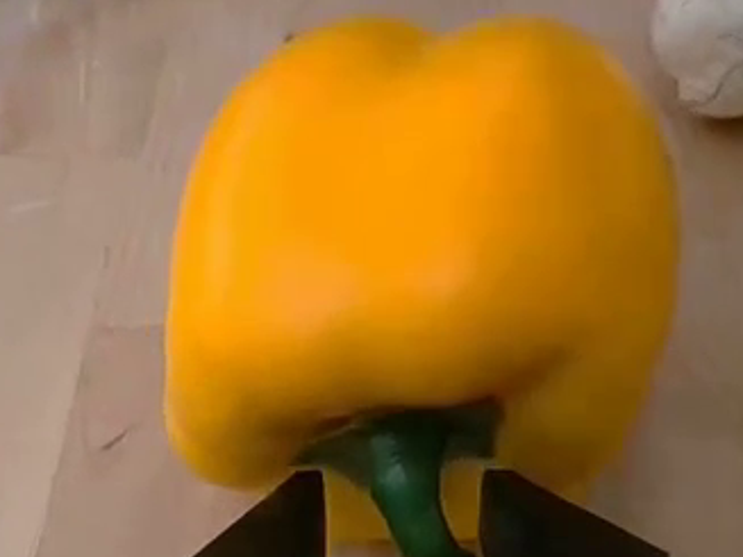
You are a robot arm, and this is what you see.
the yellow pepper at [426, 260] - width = 67 millimeters
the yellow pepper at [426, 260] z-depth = 81 millimeters
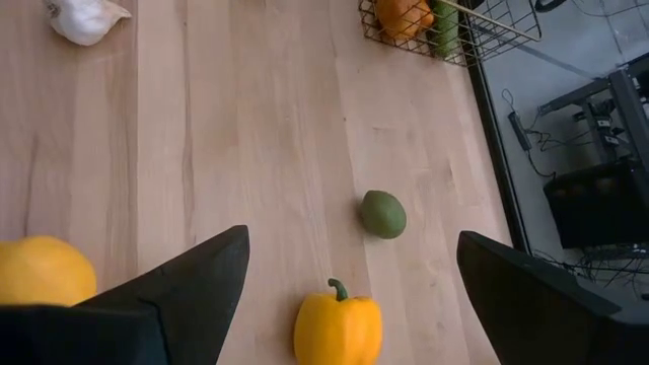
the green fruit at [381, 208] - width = 51 millimeters
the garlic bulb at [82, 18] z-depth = 267 millimeters
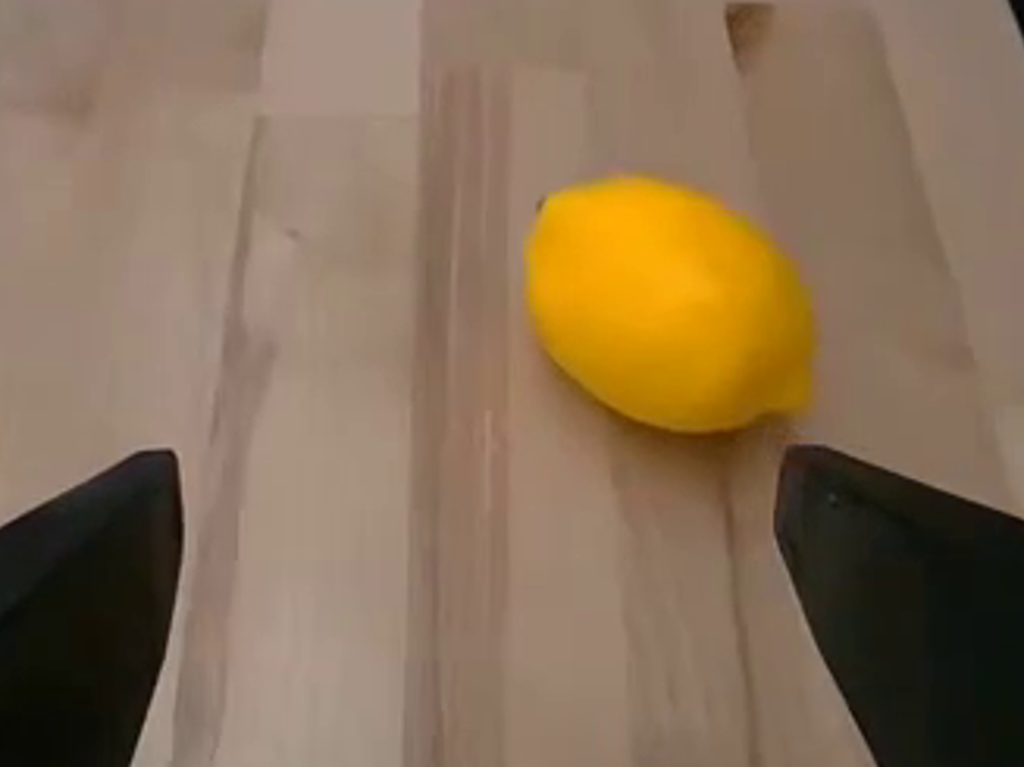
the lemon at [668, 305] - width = 59 millimeters
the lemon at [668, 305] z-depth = 208 millimeters
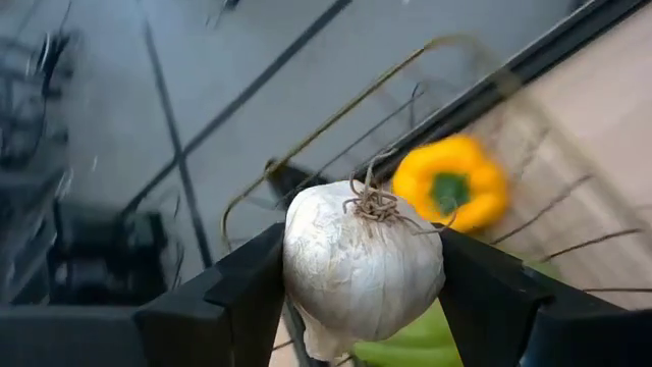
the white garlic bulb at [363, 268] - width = 45 millimeters
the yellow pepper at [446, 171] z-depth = 221 millimeters
